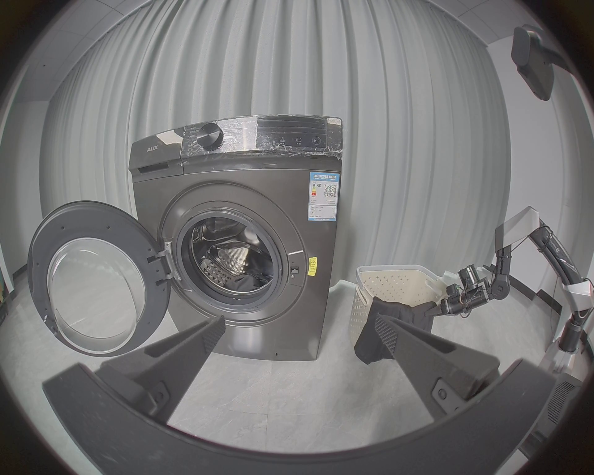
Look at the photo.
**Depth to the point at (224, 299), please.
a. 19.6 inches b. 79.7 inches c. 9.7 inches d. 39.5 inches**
a.

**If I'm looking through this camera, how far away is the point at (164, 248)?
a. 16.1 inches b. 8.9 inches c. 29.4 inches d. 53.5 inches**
a.

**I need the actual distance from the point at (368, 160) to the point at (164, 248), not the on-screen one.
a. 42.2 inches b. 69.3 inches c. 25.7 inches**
a.

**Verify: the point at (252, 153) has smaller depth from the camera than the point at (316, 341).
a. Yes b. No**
a.

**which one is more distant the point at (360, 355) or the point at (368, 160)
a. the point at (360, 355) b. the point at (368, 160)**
b.

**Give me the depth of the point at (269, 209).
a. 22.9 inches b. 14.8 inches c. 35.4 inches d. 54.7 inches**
b.

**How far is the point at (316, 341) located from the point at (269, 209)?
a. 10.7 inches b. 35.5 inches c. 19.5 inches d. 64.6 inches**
c.

